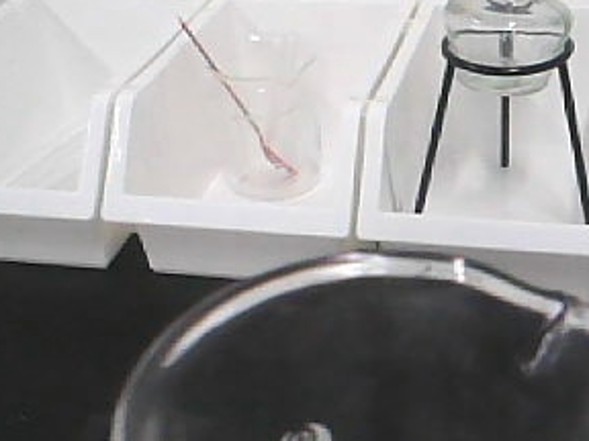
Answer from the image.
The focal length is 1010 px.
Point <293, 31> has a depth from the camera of seventy-seven centimetres.
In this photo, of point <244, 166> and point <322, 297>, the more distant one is point <244, 166>.
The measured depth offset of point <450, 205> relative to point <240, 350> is fifty-eight centimetres.
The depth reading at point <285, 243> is sixty-two centimetres.
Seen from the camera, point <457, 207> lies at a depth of sixty-nine centimetres.
